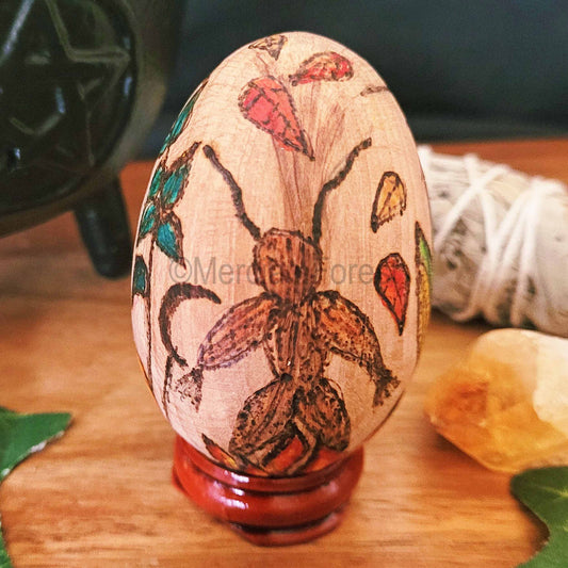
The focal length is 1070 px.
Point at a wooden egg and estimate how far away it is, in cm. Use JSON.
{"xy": [282, 259], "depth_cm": 14.2}
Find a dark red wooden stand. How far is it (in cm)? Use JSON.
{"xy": [268, 498], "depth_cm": 16.3}
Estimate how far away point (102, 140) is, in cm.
19.9
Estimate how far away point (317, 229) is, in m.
0.143
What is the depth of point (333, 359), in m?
0.146
